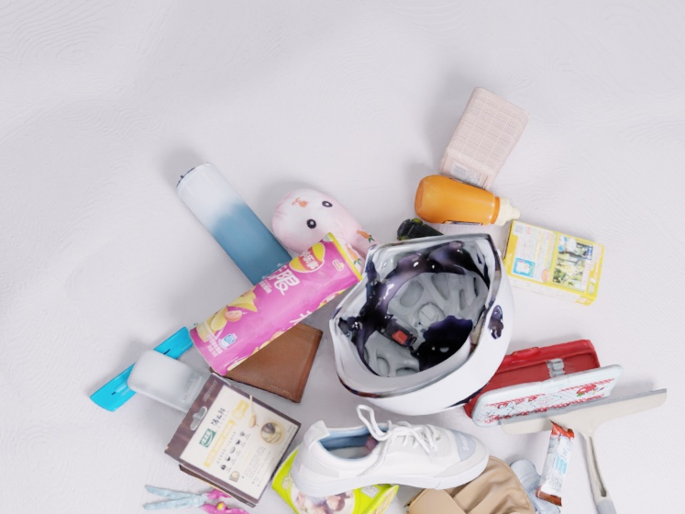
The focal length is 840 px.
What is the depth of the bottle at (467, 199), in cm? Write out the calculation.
Edges: (416, 191), (519, 217)
Real size across the line of sight ≈ 14.9 cm
Apparent size = sqrt((519 - 416)^2 + (217 - 191)^2) = 106 px
Distance = focal length * real size / apparent size = 840 * 14.9 / 106 = 118.1 cm
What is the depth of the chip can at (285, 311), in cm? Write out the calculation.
Edges: (200, 354), (353, 248)
Real size across the line of sight ≈ 22.7 cm
Apparent size = sqrt((353 - 200)^2 + (354 - 248)^2) = 186 px
Distance = focal length * real size / apparent size = 840 * 22.7 / 186 = 102.5 cm
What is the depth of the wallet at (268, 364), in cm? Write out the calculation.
Edges: (227, 372), (301, 399)
Real size across the line of sight ≈ 10.1 cm
Apparent size = sqrt((301 - 227)^2 + (399 - 372)^2) = 79 px
Distance = focal length * real size / apparent size = 840 * 10.1 / 79 = 107.4 cm
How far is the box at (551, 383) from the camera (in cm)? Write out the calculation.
Edges: (463, 407), (621, 367)
Real size across the line of sight ≈ 21.2 cm
Apparent size = sqrt((621 - 463)^2 + (407 - 367)^2) = 163 px
Distance = focal length * real size / apparent size = 840 * 21.2 / 163 = 109.3 cm
